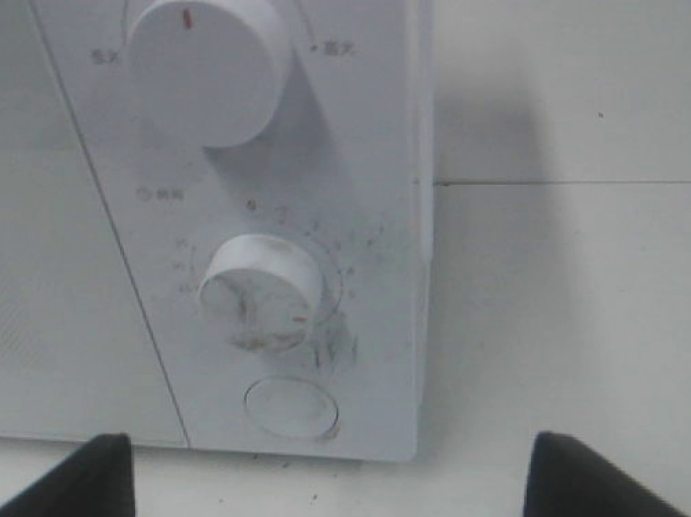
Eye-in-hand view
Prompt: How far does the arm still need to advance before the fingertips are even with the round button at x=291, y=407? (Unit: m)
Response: 0.126 m

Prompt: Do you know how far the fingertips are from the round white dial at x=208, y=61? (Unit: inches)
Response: 3.9 in

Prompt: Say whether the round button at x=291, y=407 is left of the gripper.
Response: Yes

